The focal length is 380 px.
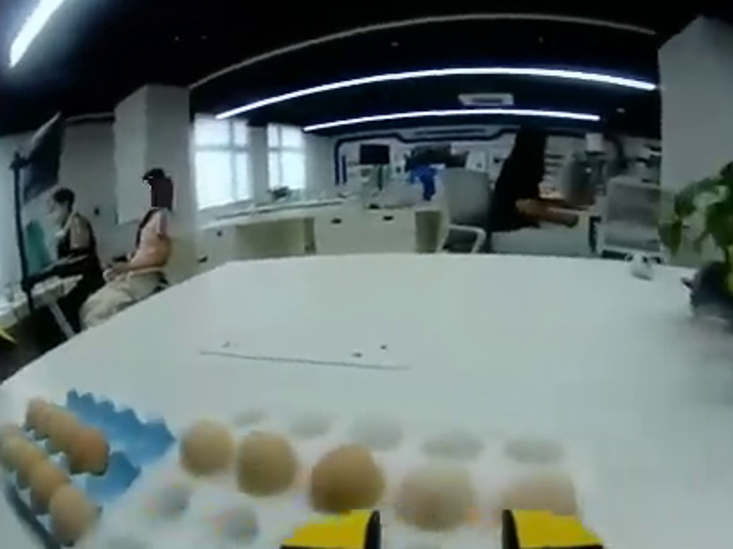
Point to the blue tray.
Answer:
[114, 440]

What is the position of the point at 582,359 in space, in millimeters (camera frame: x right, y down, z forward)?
(232, 88, 352)

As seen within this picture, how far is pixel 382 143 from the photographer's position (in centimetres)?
559.3

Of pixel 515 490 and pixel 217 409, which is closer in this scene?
pixel 515 490

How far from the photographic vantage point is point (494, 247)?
205.9 centimetres

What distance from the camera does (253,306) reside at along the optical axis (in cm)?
66.3

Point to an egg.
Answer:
(434, 499)

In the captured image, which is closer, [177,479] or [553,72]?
[177,479]

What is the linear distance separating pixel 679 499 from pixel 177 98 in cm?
516.5

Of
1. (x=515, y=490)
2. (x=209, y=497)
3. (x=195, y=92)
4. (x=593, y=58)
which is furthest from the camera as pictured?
(x=195, y=92)

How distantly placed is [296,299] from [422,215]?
2.127 meters

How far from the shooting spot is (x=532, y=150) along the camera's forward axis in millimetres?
2051

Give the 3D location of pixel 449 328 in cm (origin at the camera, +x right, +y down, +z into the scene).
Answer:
(10.7, 7.0, 47.6)

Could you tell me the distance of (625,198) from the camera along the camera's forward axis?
2.171 m

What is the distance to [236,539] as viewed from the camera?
0.506 feet

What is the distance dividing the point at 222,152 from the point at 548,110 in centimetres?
478.7

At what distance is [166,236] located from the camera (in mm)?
2196

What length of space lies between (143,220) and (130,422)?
235.5cm

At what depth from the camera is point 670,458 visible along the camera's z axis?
0.183 meters
